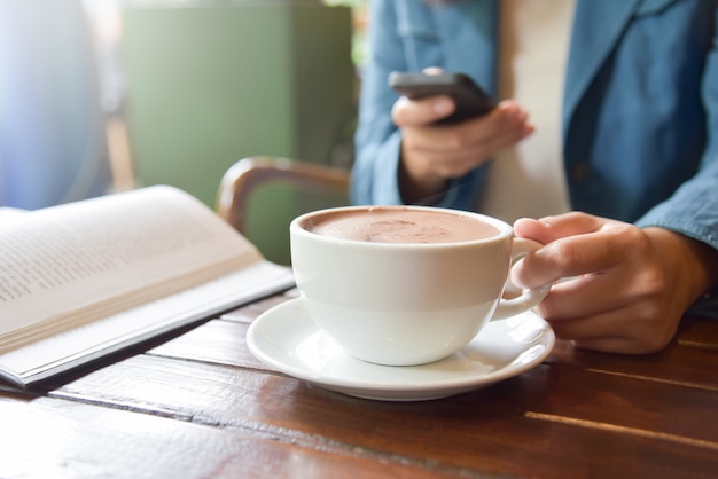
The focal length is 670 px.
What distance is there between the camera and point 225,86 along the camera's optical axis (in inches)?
70.4

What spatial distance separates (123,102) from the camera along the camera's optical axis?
2.19 metres

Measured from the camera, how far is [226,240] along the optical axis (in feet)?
2.35

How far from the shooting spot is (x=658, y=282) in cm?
49

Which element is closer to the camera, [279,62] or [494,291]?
[494,291]

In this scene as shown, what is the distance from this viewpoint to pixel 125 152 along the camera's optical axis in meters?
2.36

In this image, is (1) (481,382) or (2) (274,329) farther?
(2) (274,329)

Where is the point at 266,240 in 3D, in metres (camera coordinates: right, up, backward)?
(-0.25, 0.00, -1.82)

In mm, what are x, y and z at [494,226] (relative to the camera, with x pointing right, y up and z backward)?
(89, 9, -441)

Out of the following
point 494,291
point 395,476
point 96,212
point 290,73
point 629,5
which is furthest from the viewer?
point 290,73

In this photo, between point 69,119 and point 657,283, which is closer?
point 657,283

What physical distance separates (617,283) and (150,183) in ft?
5.38

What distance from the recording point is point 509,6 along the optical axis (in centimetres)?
105

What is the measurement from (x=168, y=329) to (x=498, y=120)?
492 millimetres

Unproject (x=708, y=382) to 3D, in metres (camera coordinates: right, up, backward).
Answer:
(0.23, -0.09, -0.44)

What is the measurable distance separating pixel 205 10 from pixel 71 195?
2.31 feet

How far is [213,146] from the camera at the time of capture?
5.98 feet

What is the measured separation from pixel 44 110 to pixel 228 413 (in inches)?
68.0

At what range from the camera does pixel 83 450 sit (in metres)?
0.35

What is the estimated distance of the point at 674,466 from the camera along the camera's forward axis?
337 mm

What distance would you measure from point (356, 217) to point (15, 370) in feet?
0.81

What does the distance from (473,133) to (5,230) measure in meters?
0.54

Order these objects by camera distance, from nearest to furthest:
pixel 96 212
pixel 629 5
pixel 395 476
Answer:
pixel 395 476 < pixel 96 212 < pixel 629 5
